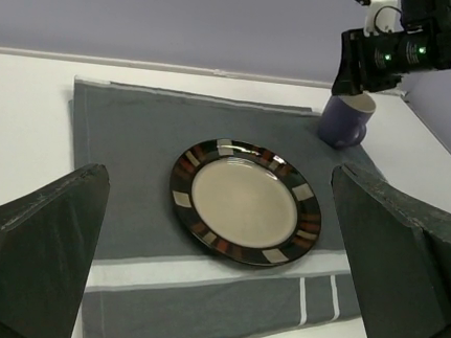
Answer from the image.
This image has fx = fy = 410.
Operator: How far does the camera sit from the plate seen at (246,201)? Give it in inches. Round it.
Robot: 23 inches.
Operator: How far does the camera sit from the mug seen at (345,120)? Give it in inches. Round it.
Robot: 28 inches.
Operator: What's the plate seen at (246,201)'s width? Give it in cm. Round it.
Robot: 22 centimetres.
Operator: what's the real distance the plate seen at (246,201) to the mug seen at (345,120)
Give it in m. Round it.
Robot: 0.25 metres.
